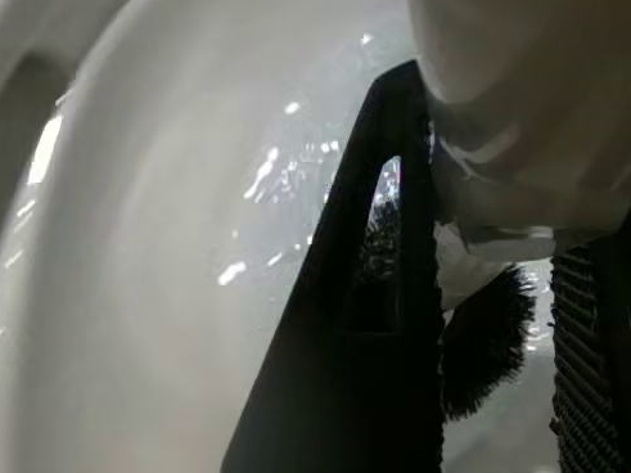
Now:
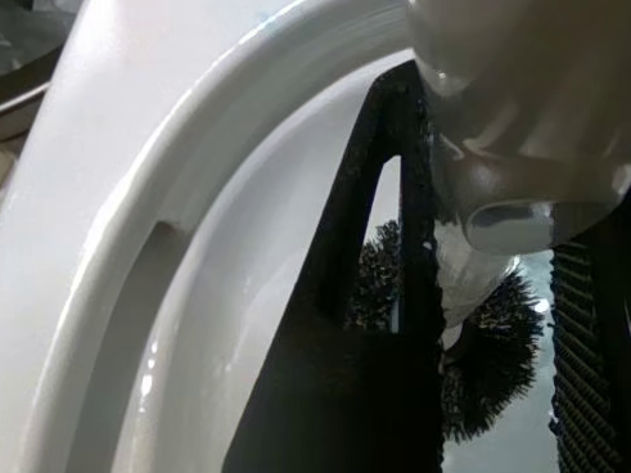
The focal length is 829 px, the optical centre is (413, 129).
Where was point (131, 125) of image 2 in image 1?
out of view
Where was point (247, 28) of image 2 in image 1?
out of view
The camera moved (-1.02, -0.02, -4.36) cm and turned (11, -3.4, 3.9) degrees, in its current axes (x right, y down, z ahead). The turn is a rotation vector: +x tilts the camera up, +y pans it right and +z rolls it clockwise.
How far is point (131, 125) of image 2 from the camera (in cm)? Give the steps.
Match in image 1: out of view, so can't triangulate
Depth by eye ≈ 29.3 cm
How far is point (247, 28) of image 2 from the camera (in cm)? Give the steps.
Match in image 1: out of view, so can't triangulate
Depth by eye ≈ 30.2 cm
